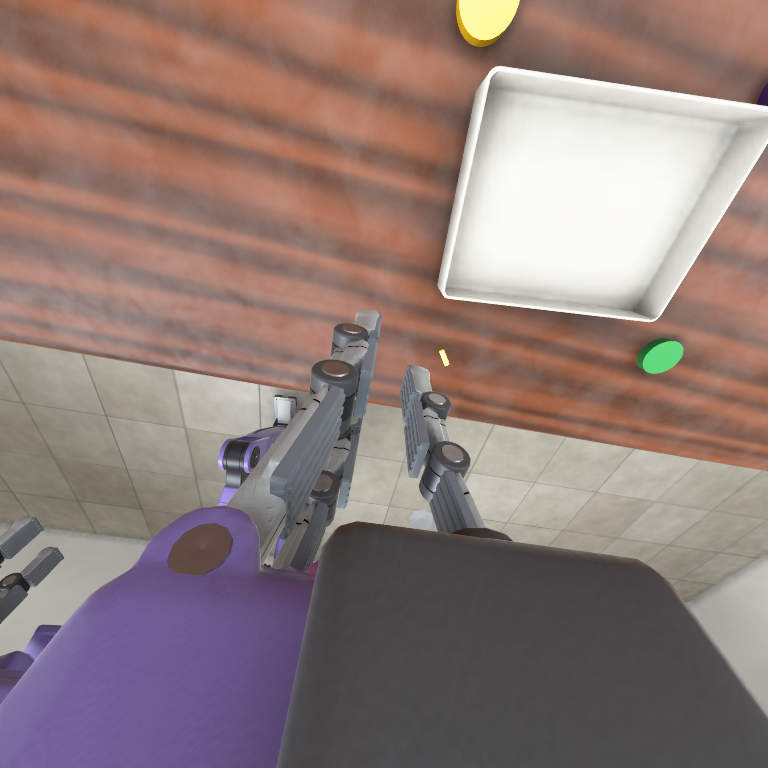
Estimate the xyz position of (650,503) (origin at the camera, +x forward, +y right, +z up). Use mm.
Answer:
(1607, 1491, -669)

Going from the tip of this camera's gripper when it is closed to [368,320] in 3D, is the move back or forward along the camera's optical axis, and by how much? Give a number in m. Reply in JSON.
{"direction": "back", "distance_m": 0.020}

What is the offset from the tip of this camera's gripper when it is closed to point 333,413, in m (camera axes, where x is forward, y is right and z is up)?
(-0.078, -0.015, -0.002)

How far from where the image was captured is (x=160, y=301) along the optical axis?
322 millimetres

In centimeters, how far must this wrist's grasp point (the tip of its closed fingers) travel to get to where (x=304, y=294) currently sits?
21.1

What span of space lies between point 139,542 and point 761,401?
2765 millimetres

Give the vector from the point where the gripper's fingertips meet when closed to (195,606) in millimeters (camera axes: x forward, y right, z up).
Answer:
(-120, -24, -21)

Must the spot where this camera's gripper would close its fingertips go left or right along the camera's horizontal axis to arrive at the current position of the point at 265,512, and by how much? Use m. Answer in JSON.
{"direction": "left", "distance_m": 0.024}

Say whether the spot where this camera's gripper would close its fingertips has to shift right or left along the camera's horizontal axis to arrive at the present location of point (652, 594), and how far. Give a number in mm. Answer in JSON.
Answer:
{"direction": "right", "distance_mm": 20}

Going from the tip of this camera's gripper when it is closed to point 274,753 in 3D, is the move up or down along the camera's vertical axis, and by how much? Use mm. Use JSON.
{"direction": "down", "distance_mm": 28}

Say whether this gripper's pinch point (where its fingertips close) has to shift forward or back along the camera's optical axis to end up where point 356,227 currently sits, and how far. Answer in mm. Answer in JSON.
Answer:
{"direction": "forward", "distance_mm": 126}

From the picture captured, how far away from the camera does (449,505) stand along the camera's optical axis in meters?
0.094

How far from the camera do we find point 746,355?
0.342 meters

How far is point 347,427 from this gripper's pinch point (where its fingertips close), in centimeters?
5.8

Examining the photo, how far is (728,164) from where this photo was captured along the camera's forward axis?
0.780ft

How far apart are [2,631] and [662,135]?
283.9cm

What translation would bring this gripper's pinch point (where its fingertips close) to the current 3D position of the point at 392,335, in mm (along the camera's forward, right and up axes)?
(183, 8, 62)

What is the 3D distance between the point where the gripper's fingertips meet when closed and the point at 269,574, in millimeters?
117

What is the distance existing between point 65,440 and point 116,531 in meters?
0.788

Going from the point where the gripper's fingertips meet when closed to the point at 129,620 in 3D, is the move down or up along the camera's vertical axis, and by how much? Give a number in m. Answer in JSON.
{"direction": "down", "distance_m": 0.021}
